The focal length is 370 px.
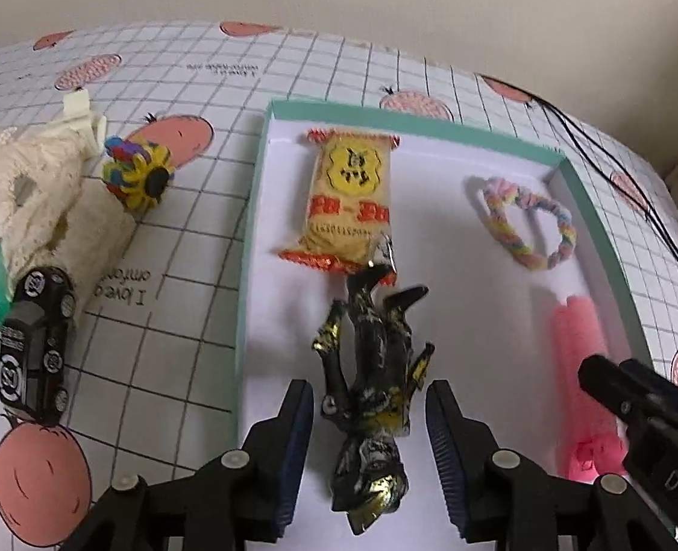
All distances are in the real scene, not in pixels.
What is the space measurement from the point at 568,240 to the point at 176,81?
325 millimetres

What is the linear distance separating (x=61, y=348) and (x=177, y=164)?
0.133 metres

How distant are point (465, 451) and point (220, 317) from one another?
0.128 meters

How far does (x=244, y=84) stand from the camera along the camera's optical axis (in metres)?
0.268

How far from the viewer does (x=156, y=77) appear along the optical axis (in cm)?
26.3

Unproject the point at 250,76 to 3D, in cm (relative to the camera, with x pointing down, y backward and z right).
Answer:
(-16.8, -27.6, -7.7)

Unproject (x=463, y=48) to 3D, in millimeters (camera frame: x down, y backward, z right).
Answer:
(-274, -364, 141)

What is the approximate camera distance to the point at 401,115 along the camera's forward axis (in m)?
0.227

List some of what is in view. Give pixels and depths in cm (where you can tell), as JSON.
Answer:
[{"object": "yellow snack packet", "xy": [348, 202], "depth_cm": 18.1}, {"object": "pink ribbed hair roller", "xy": [580, 358]}, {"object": "black toy car", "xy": [37, 346]}, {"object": "colourful flower toy", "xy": [137, 172], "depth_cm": 16.9}]

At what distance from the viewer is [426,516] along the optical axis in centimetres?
13.5

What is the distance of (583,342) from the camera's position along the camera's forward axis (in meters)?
0.166

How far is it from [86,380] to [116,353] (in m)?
0.021

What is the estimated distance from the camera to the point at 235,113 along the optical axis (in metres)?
0.247

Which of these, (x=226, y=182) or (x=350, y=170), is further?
(x=226, y=182)

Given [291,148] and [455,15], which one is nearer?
[291,148]

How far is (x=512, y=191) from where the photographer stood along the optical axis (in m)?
0.232

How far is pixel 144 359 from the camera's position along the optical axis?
0.153m
